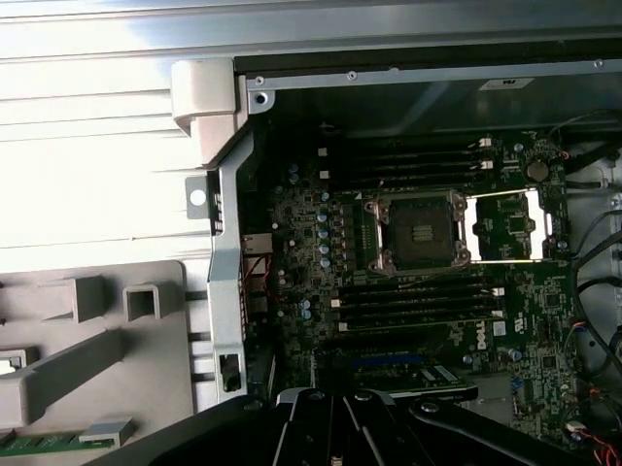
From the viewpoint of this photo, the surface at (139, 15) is 37.1 cm away.
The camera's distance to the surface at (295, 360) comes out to 35.5 cm.
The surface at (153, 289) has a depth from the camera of 32.8 cm.
